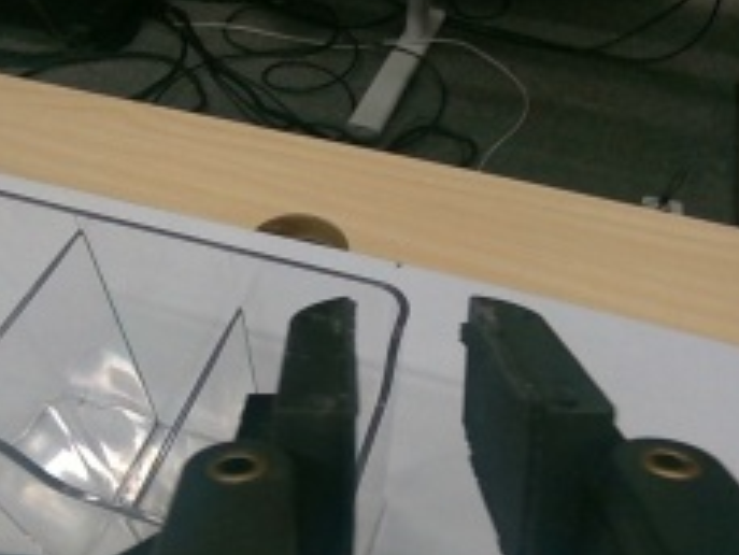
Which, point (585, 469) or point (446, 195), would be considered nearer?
point (585, 469)

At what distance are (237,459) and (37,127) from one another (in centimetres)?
38.2

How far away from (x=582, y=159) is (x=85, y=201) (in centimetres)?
125.3

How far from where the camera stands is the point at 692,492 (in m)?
0.065

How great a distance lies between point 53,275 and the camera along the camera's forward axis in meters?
0.189

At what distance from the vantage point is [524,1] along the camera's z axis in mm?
1839

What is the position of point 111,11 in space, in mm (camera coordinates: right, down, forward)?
(-576, -592, 1571)

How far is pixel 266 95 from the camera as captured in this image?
4.995 feet

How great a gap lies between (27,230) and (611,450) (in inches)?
6.15

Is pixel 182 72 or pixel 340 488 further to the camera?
pixel 182 72

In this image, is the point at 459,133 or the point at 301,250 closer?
the point at 301,250

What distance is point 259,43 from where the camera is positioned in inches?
65.13

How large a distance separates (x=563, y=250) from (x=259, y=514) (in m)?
0.302

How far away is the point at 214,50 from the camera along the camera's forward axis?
1.636 meters

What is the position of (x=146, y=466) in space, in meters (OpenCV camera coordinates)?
(-0.076, 0.065, 0.234)

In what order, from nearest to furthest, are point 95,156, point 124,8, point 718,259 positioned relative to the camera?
point 718,259, point 95,156, point 124,8

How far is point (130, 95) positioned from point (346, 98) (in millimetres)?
463

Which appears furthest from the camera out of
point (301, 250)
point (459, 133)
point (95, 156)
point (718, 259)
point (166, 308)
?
point (459, 133)

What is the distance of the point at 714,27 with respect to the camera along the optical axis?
1.774m

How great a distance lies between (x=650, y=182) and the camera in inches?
54.76

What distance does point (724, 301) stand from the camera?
324 mm

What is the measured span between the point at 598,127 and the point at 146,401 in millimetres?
1421

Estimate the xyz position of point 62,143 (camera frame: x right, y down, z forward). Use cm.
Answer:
(-17.0, -7.4, 38.6)
